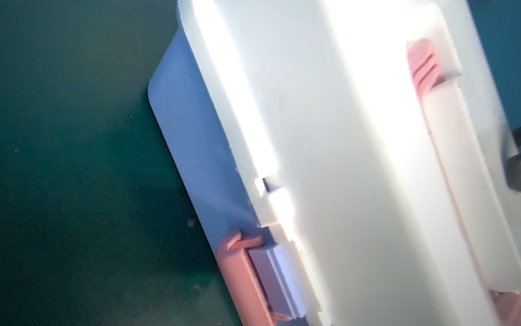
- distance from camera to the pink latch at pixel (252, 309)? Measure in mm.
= 128
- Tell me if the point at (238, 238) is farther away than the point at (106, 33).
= no
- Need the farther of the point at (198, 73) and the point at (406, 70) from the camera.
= point at (198, 73)
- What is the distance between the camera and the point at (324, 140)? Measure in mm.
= 103
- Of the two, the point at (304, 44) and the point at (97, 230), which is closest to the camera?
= point at (304, 44)
